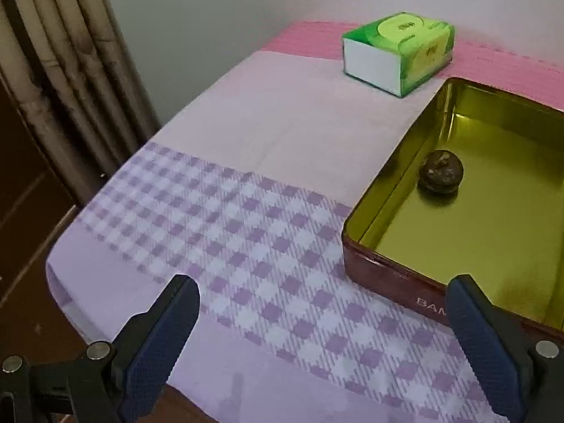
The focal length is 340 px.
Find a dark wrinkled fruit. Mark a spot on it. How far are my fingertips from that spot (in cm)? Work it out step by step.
Where the fingertips would meet: pixel (321, 274), depth ~ 13.1 cm
Dark wrinkled fruit: pixel (440, 174), depth ~ 27.7 cm
Forward = object depth - fingertip depth = 27.7 - 13.1 = 14.6 cm
Right of the fingertips ~ 10.0 cm
Down from the fingertips ~ -4.4 cm
Distance = sqrt(forward**2 + right**2 + down**2) = sqrt(14.6**2 + 10.0**2 + (-4.4)**2) = 18.2 cm
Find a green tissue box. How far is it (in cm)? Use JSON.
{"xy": [394, 53], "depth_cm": 36.4}
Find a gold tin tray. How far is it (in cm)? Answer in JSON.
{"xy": [520, 224], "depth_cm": 25.6}
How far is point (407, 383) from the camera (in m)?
0.186
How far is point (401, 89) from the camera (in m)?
0.388
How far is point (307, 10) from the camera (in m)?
0.597
